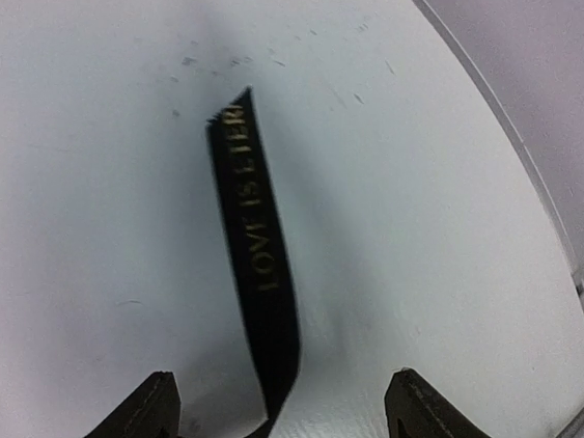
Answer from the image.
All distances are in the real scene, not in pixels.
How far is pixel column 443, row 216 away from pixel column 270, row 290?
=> 0.094 m
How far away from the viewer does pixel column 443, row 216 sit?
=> 0.172 m
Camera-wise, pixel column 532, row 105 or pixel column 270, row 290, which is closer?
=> pixel column 270, row 290
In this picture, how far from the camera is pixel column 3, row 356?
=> 0.132 m
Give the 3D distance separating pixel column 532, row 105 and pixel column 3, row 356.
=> 0.332 m
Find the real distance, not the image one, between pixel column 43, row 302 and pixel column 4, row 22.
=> 0.201 m
